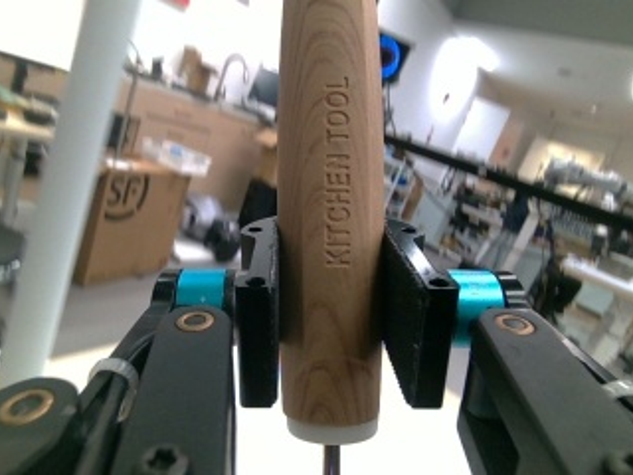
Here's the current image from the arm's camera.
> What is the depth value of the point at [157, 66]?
2.70 m from the camera.
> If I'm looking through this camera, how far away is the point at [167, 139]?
I'd say 2.71 m.
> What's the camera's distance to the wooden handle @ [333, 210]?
The camera is 0.08 m from the wooden handle @ [333, 210].
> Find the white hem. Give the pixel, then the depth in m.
The camera can't see the white hem from here.
